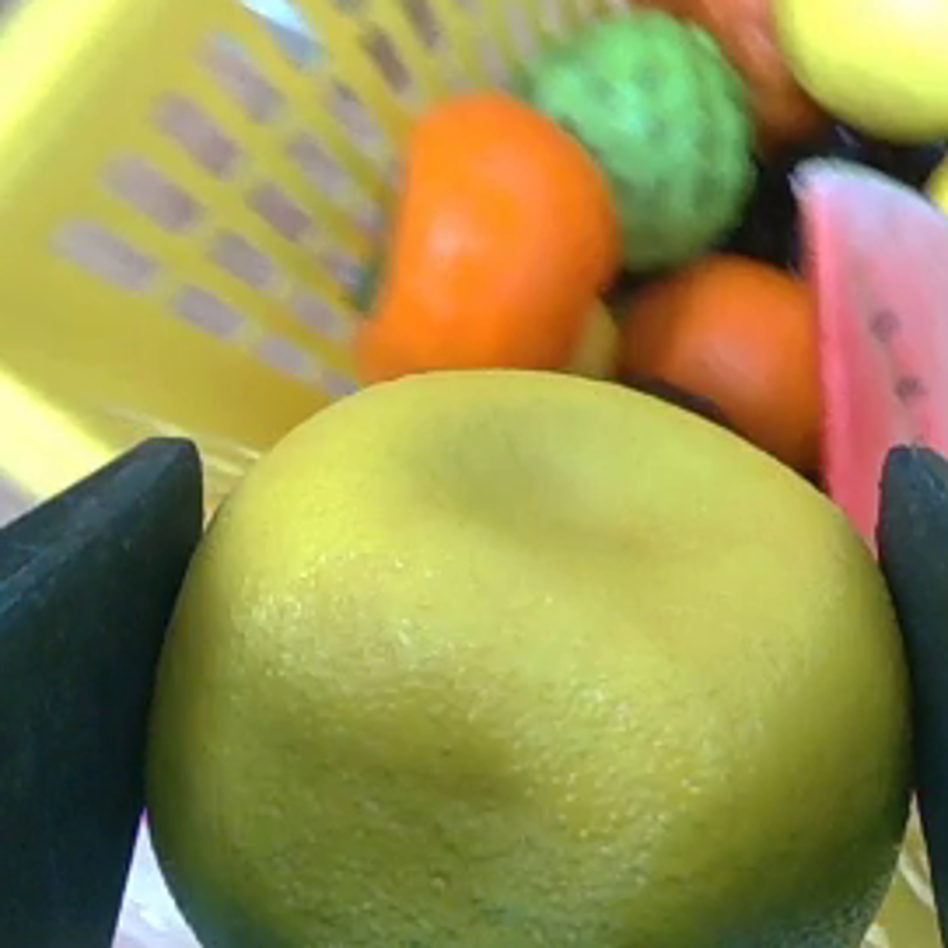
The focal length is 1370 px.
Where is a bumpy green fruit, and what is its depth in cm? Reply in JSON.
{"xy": [645, 131], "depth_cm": 38.3}
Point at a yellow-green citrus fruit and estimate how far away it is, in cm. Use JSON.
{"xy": [529, 802], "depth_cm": 10.7}
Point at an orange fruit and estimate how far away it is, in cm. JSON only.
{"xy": [487, 222], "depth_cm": 32.7}
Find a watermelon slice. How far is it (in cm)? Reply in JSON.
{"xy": [925, 351], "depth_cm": 32.8}
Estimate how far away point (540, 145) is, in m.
0.341
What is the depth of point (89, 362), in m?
0.288
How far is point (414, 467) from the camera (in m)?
0.127
